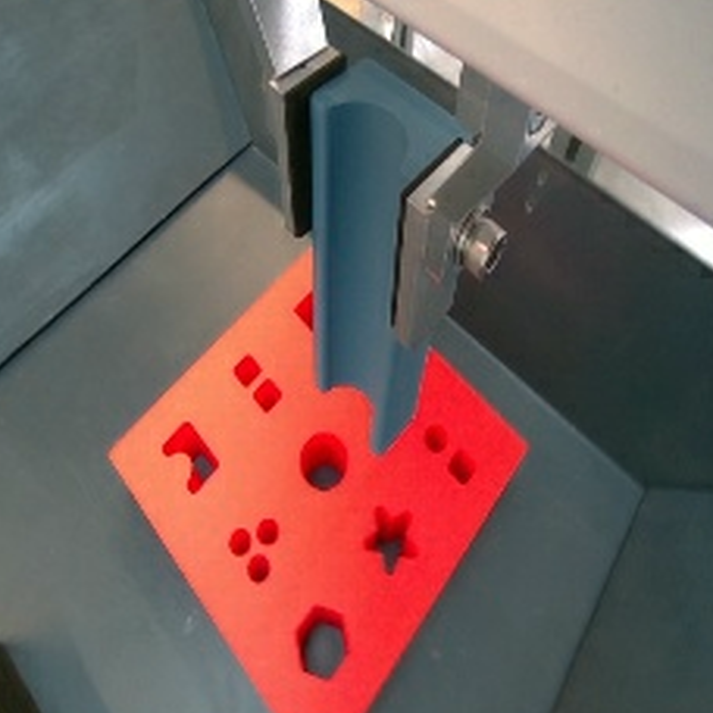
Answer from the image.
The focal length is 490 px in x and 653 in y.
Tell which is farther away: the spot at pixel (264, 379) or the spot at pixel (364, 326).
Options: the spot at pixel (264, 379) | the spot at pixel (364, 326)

the spot at pixel (264, 379)

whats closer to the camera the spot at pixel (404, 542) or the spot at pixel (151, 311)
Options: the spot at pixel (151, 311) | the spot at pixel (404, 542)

the spot at pixel (404, 542)

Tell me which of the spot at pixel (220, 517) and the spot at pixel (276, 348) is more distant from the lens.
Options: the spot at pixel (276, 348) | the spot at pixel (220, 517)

the spot at pixel (276, 348)

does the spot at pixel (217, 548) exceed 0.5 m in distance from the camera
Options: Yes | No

No

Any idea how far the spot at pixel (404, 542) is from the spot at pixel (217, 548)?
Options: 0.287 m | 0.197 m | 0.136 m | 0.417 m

0.136 m

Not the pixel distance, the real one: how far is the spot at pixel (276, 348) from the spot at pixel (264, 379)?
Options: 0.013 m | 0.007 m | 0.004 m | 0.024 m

0.024 m

